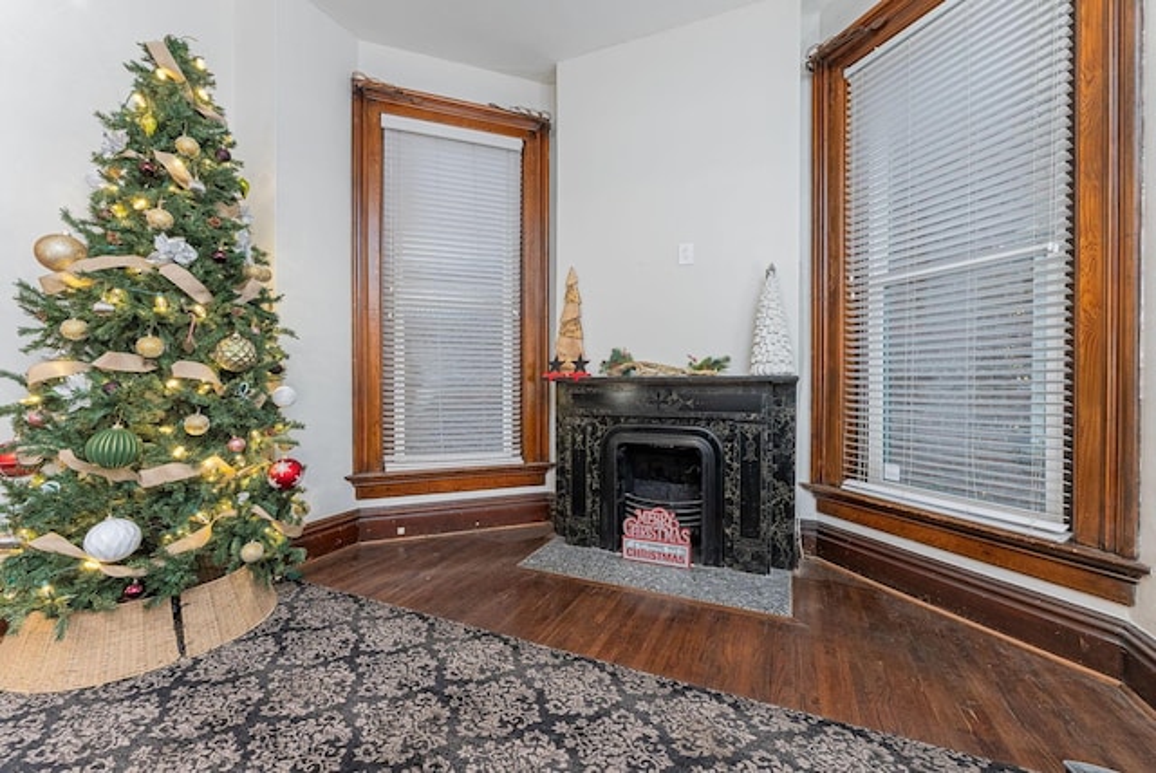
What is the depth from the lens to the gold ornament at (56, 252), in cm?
157.8
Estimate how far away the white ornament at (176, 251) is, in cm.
167.1
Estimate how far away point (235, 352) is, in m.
1.776
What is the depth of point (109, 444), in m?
1.503
